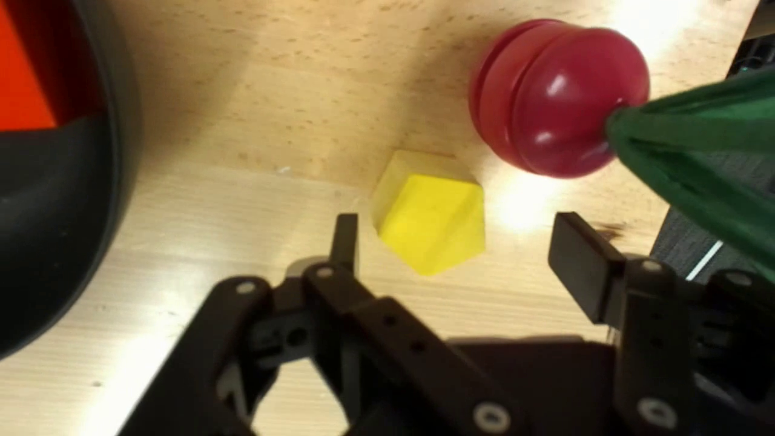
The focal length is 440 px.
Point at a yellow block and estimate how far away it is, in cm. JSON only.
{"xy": [428, 194], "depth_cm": 16.1}
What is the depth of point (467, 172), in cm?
17.8
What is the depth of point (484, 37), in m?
0.177
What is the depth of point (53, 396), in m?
0.221
